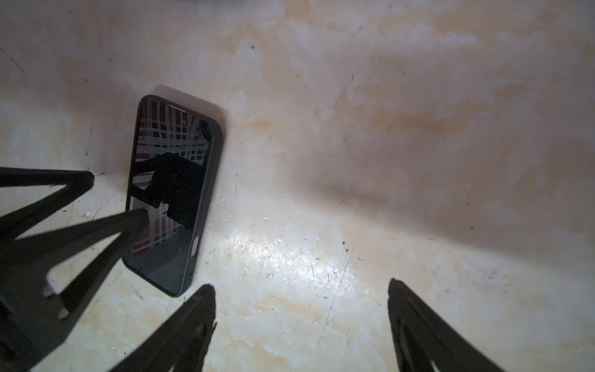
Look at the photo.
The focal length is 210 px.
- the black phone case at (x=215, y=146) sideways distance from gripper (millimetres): 62 to the left
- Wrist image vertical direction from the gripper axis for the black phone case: up
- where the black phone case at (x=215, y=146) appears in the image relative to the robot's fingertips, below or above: above
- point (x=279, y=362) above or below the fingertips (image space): below
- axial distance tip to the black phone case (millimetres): 89
